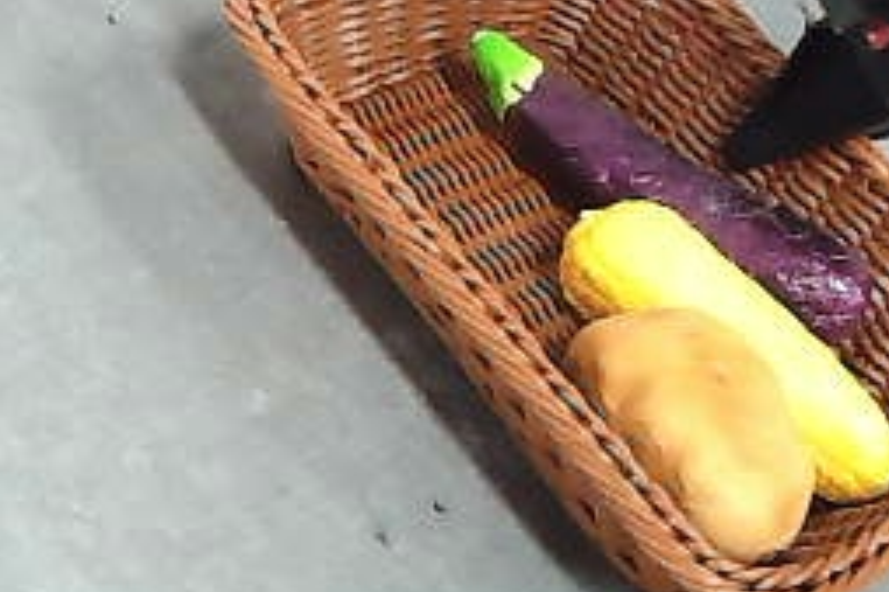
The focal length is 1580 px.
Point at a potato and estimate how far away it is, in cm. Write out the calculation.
Pixel: (691, 397)
Opposite edges: (620, 316), (800, 526)
Apparent span = sqrt((800 - 620)^2 + (526 - 316)^2) = 277 px
Actual span ≈ 8.6 cm
Distance = focal length * actual span / apparent span = 1580 * 8.6 / 277 = 49.1 cm
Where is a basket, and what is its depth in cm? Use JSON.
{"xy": [358, 19], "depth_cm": 58.6}
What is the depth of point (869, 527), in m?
0.486
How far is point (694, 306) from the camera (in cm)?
52.1
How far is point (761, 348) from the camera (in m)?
0.512
